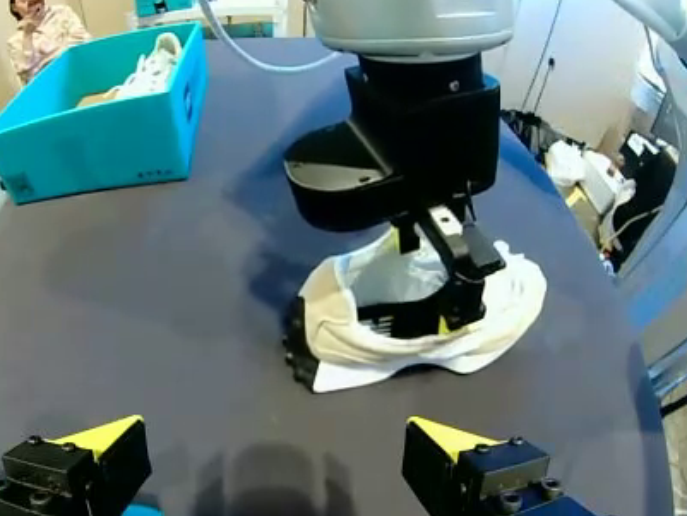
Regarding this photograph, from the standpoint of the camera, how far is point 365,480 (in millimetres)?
267

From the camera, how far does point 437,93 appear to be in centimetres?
14.7

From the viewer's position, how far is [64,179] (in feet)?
1.291

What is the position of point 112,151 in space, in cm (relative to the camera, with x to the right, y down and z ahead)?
(-29.4, -14.7, 38.9)

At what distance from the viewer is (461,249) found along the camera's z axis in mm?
179

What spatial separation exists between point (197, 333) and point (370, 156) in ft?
0.806

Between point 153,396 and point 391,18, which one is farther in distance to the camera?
point 153,396

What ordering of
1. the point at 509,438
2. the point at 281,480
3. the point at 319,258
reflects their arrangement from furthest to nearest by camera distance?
the point at 319,258 > the point at 509,438 > the point at 281,480

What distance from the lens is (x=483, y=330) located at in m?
0.311

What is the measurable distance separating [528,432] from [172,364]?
36.8 centimetres

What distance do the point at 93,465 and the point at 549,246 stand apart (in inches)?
22.76

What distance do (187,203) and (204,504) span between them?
1.166 ft

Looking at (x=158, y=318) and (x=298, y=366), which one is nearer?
(x=298, y=366)

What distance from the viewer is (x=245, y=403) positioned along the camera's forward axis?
29.3 cm

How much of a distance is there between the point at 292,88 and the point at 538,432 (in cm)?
70.2

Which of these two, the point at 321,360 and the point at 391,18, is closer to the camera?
the point at 391,18

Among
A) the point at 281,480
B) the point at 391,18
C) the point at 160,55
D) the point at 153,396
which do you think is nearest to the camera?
the point at 391,18

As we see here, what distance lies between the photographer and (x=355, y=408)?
0.307 meters

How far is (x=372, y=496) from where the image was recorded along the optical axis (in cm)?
25.9

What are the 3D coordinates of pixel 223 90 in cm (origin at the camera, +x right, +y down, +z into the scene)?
(-22.6, -34.3, 64.5)

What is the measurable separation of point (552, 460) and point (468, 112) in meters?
0.351

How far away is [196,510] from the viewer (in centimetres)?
22.5

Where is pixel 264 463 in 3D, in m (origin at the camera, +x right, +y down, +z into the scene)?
(-0.060, 0.171, 0.262)
